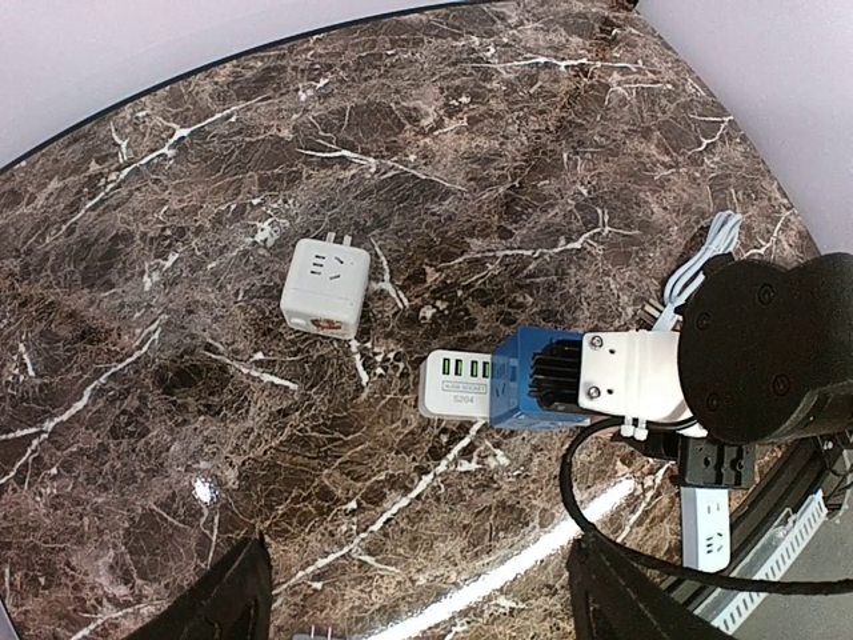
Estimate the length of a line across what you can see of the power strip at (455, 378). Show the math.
Actual size ≈ 5.1 cm
Edges: (453, 418), (457, 351)
Size in the image = √((457 − 453)² + (418 − 351)²) = 67 px
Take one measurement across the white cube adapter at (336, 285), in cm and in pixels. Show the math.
Actual size ≈ 5.8 cm
Edges: (287, 275), (366, 292)
Size in the image = √((366 − 287)² + (292 − 275)²) = 81 px
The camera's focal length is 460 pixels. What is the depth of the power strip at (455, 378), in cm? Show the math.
Distance from the camera = focal length × actual size / size in the image = 460 × 5.1 / 67 = 35.0 cm
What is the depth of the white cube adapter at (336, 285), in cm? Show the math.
Distance from the camera = focal length × actual size / size in the image = 460 × 5.8 / 81 = 32.9 cm
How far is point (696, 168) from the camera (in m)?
0.498
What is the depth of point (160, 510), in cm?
30.7
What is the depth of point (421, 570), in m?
0.323
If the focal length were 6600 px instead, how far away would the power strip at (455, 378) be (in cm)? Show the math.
Distance from the camera = focal length × actual size / size in the image = 6600 × 5.1 / 67 = 502.4 cm
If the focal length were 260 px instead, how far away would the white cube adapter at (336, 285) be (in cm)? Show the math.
Distance from the camera = focal length × actual size / size in the image = 260 × 5.8 / 81 = 18.6 cm
